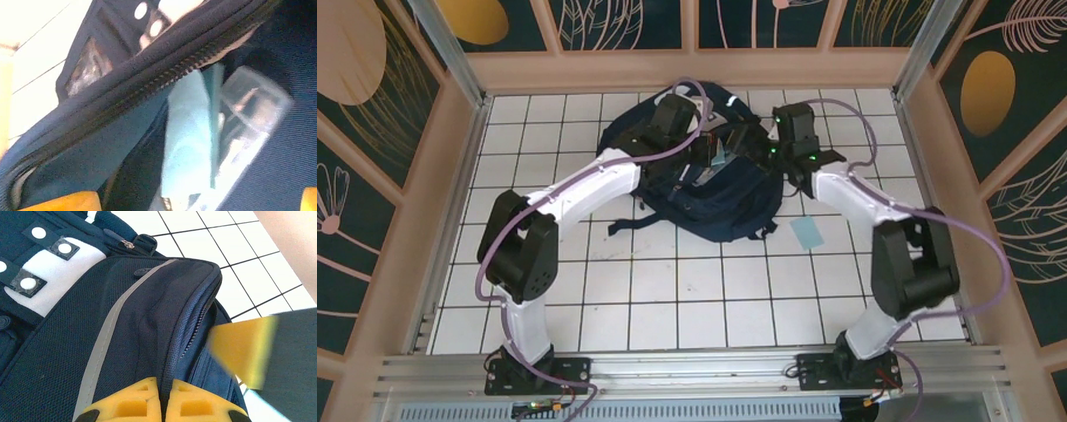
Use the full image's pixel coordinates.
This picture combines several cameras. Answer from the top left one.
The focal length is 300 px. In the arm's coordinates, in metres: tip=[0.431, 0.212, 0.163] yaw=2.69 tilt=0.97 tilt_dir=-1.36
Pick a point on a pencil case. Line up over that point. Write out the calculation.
Pencil case: pixel (213, 160)
Spot straight below the gripper: (297, 192)
Offset right in the image ≈ -0.050 m
Offset up in the image ≈ 0.017 m
Image right, in the arm's axes = (cos(yaw), sin(yaw)) = (cos(2.69), sin(2.69)) = (-0.900, 0.436)
Image up, in the arm's axes = (-sin(yaw), cos(yaw)) = (-0.436, -0.900)
Move = offset right × image right + offset up × image up = -0.050 × (-0.900, 0.436) + 0.017 × (-0.436, -0.900) = (0.038, -0.037) m
New position = tip + move = (0.431, 0.212) + (0.038, -0.037) = (0.469, 0.175) m
Length of the move = √(0.038² + (-0.037)²) = 0.053 m
Lined up to begin with (within 0.02 m)? 0.053 ≥ 0.02, so no
